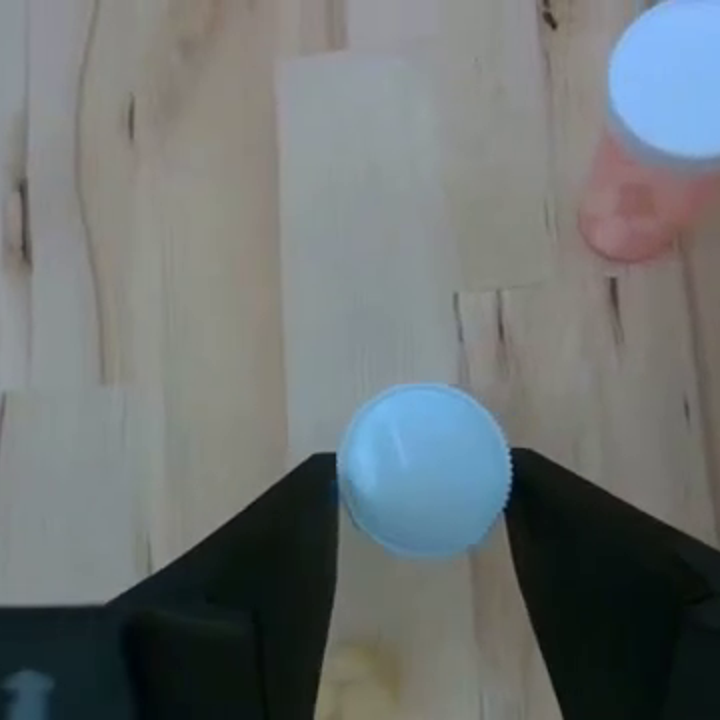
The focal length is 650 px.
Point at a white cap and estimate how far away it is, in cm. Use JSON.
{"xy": [425, 457], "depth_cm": 9.1}
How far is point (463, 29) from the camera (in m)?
0.168
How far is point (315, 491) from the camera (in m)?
0.088
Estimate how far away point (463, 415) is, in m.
0.092
